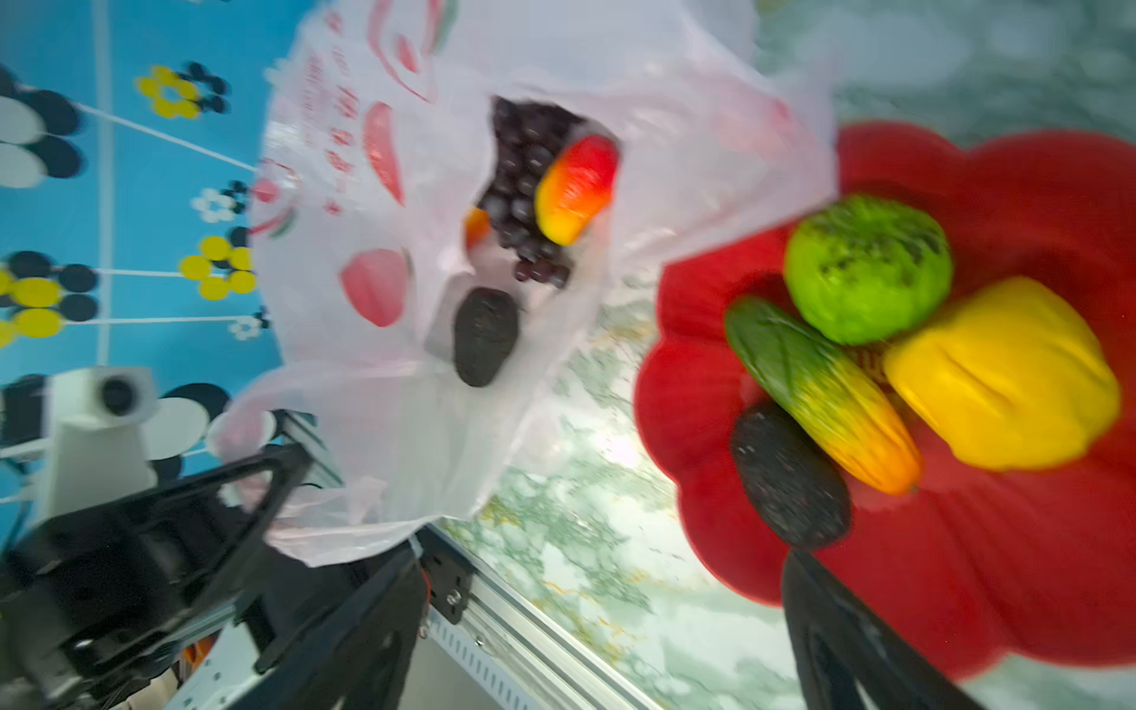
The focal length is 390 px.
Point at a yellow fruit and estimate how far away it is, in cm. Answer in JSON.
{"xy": [1001, 374], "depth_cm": 15.7}
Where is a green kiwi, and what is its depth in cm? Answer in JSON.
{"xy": [867, 277], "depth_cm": 17.7}
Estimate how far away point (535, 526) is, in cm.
37.6
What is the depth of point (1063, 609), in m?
0.173
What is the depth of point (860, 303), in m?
0.183
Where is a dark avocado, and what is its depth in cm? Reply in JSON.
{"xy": [486, 335], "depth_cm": 33.3}
